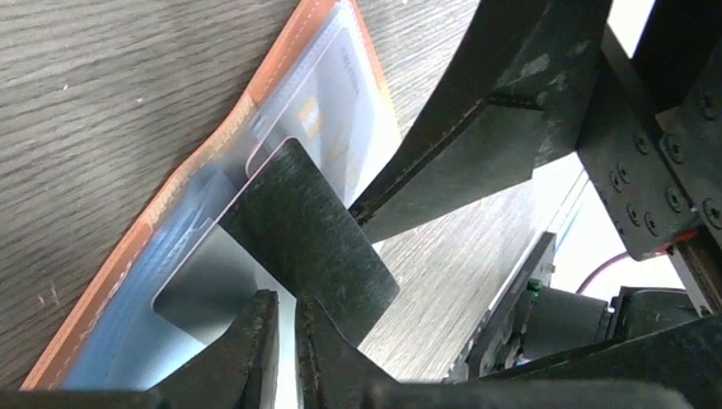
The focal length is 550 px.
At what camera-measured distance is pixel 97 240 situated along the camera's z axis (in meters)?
0.111

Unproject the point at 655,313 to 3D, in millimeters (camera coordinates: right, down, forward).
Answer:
(199, 75, 396)

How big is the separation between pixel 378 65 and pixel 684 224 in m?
0.108

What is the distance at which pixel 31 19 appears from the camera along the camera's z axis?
0.093m

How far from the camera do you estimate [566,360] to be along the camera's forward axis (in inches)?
4.76

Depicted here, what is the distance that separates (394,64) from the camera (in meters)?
0.216

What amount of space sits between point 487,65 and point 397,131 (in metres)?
0.082

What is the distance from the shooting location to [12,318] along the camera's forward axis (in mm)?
97

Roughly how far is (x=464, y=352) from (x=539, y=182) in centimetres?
17.0

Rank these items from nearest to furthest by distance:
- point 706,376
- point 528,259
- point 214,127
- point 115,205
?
point 706,376 < point 115,205 < point 214,127 < point 528,259

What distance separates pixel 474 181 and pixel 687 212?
0.182 feet

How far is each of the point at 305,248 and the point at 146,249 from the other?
4.6cm

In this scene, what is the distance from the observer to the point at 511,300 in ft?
1.444

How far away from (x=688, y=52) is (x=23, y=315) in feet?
0.478

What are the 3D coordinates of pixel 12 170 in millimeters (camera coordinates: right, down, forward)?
(-64, -6, 93)

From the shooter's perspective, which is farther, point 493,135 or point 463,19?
point 463,19

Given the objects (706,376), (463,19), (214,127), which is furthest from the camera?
(463,19)

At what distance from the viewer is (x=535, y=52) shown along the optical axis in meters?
0.120

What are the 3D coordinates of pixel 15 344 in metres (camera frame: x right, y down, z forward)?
(-0.068, 0.027, 0.098)

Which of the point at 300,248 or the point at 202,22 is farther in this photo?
the point at 300,248

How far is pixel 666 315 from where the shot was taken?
0.389m

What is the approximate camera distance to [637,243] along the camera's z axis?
0.155 metres

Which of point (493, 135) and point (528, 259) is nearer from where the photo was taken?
point (493, 135)
